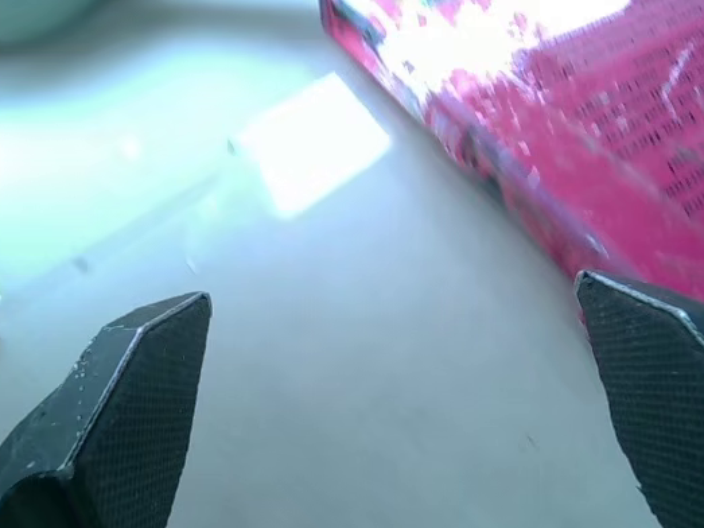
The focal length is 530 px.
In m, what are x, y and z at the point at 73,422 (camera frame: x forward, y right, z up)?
(0.059, -0.032, -0.018)

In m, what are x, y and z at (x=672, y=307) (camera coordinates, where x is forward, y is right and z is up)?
(0.074, 0.045, -0.006)

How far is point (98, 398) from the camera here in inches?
2.41

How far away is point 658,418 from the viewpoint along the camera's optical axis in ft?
0.24

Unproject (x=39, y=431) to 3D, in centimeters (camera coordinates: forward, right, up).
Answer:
(5.9, -3.6, -1.9)

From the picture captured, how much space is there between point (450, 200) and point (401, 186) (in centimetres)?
1.7

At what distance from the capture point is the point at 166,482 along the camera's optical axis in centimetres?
7.5

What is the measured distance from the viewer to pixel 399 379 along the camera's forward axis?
148 mm

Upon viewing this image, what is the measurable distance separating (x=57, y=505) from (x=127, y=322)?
2.9cm

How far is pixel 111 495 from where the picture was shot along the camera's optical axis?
6.1 cm

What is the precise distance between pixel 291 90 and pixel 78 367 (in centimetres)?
16.5

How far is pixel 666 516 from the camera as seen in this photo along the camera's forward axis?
0.07 metres

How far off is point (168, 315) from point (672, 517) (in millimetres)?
78

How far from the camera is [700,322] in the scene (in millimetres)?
70

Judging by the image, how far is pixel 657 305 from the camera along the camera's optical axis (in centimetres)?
7.6

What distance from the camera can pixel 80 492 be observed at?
0.06m
